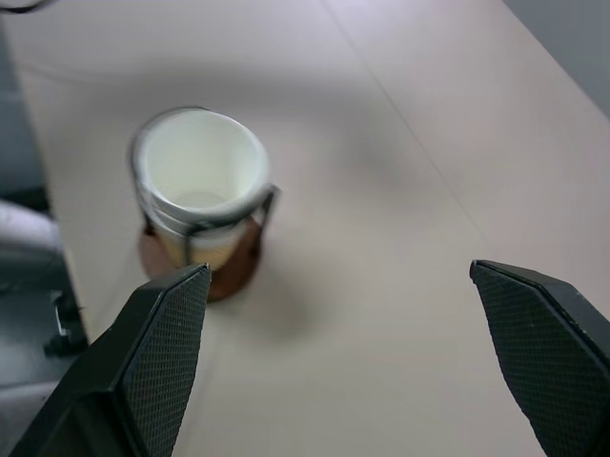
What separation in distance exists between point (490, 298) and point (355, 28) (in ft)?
1.857

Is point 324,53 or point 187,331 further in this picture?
point 324,53

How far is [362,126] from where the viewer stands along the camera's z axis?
46.9cm

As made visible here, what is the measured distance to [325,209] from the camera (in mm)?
392

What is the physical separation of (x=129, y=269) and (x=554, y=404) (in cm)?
30.5

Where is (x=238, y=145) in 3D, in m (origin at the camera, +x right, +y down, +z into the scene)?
(-0.040, -0.056, 0.248)

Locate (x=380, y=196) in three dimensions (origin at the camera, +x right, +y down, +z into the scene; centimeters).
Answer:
(9.2, -3.7, 42.5)

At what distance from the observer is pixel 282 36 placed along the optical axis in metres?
0.502

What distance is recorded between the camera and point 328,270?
0.360m

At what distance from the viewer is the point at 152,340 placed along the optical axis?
0.067 metres

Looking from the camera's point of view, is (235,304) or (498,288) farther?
(235,304)

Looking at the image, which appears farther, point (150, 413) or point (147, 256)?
point (147, 256)

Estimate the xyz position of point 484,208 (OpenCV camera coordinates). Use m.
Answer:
(0.230, -0.027, 0.464)

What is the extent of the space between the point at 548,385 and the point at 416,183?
399 mm

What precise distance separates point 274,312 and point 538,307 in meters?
0.267

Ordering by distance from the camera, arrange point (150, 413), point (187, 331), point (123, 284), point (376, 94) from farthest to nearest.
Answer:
point (376, 94) → point (123, 284) → point (187, 331) → point (150, 413)

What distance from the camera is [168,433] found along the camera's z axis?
0.072 m

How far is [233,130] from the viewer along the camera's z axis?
9.68 inches

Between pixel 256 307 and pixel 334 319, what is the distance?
0.071 metres

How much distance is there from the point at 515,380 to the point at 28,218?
582 millimetres

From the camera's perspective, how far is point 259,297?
32.9 cm

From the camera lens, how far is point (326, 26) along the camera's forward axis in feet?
1.784

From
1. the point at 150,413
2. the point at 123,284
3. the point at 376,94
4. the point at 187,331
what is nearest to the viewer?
the point at 150,413
